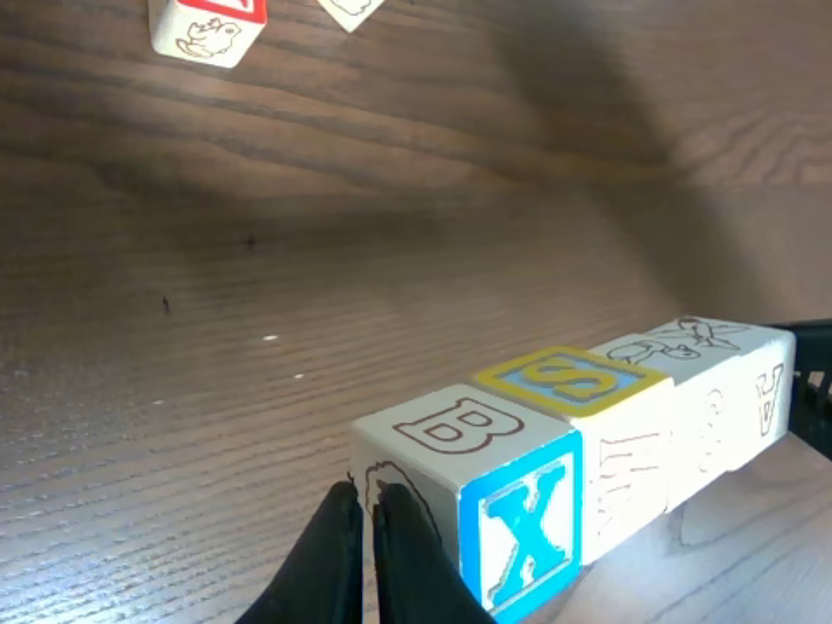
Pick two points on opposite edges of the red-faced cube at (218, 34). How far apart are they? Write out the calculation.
Physical size: about 3.6 cm
Edge pixels: (149, 34), (259, 34)
Size in the image = 259 - 149 = 110 px
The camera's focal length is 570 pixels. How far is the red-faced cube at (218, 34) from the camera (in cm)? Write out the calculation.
Depth = focal length * physical size / size in the image = 570 * 3.6 / 110 = 18.7 cm
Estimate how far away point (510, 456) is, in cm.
8.8
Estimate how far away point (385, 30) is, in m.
0.250
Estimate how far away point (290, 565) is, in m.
0.065
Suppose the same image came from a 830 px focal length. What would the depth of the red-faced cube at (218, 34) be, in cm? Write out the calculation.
Depth = focal length * physical size / size in the image = 830 * 3.6 / 110 = 27.2 cm
